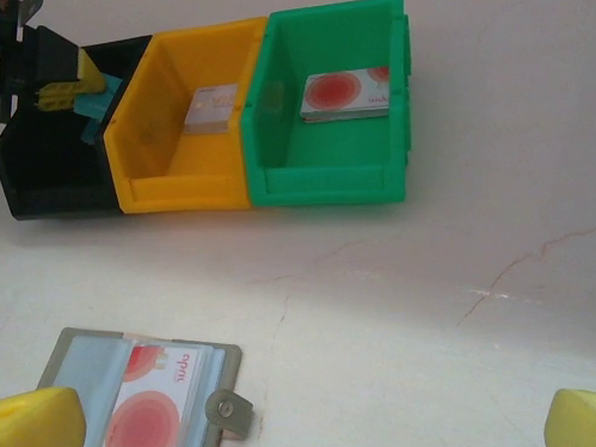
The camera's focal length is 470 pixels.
which direction should the gripper slide sideways so it gets closer to the greyish card at column 213, row 110?
Answer:
Left
Horizontally speaking, would a leftward step take the gripper toward the red-dot card at column 344, row 93? (Y/N)
Answer:
N
Is the holder at column 81, row 369 right of the claw? (Y/N)
Answer:
N
